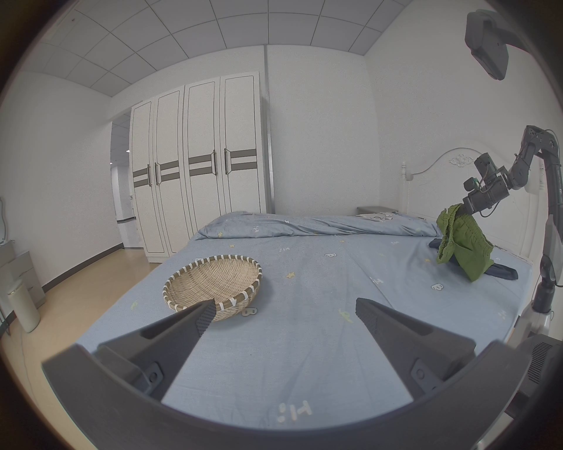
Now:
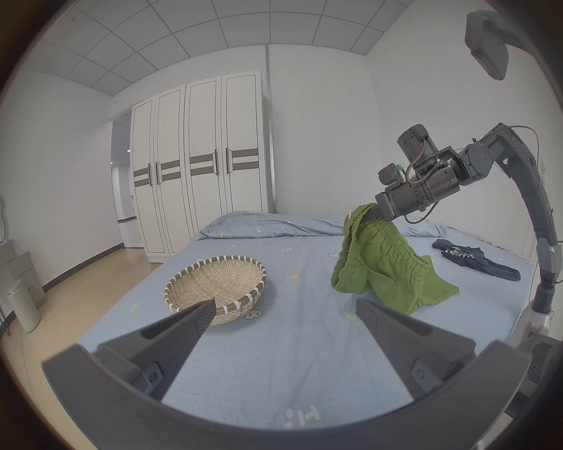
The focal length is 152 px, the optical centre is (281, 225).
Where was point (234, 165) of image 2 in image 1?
[232, 166]
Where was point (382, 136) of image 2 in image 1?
[380, 136]
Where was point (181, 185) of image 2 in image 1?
[180, 186]
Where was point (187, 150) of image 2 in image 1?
[186, 151]
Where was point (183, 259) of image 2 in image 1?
[182, 258]
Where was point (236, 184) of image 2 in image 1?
[234, 185]
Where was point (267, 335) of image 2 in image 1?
[262, 331]
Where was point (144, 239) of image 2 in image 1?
[144, 239]
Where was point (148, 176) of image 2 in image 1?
[147, 176]
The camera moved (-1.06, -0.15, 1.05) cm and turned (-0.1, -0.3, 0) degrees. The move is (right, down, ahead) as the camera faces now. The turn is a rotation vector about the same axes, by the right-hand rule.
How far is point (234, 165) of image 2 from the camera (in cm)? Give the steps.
Same point in image 1: (232, 166)
Lens distortion: small
With the camera's turn undone = (232, 166) rotated by (0.1, 0.3, 0) degrees = (233, 166)
Disparity in x = 233 − 234 = -1 px, too small to triangulate
Depth ≈ 131.2 cm
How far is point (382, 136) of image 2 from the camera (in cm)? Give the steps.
Same point in image 1: (380, 136)
Lens distortion: too large to triangulate
Depth ≈ 165.7 cm
